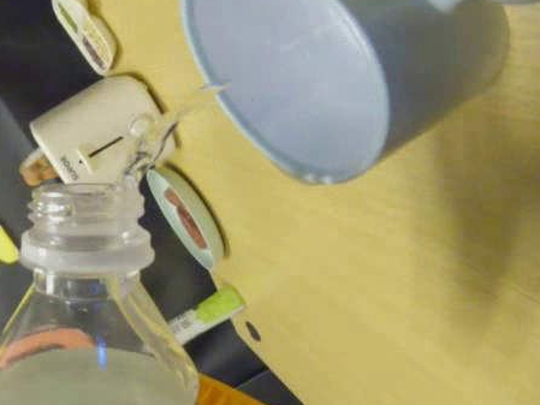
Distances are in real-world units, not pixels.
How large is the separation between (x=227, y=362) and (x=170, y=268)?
1.419ft

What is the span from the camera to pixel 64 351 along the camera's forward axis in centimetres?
7.7

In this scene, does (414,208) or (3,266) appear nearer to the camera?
(414,208)

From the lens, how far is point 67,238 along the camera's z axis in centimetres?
8.3

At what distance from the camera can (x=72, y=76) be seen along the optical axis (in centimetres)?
64.8

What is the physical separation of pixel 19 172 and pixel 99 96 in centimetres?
37.2

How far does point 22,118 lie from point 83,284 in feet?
2.35

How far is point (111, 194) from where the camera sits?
9.1 centimetres

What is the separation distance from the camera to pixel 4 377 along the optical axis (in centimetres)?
7.2

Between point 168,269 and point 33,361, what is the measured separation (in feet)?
2.79

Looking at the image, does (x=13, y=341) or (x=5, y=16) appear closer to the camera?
(x=13, y=341)

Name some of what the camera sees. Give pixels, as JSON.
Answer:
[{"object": "clear plastic bottle", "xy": [87, 377]}]

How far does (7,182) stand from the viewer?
64.9 cm

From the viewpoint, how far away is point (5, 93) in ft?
1.93

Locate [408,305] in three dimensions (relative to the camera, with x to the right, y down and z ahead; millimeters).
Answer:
(135, 97, 321)

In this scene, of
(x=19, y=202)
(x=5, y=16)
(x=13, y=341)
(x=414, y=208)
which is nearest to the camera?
(x=13, y=341)

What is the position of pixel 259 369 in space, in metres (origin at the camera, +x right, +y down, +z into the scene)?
(0.012, 0.562, 1.078)

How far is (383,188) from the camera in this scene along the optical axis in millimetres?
284
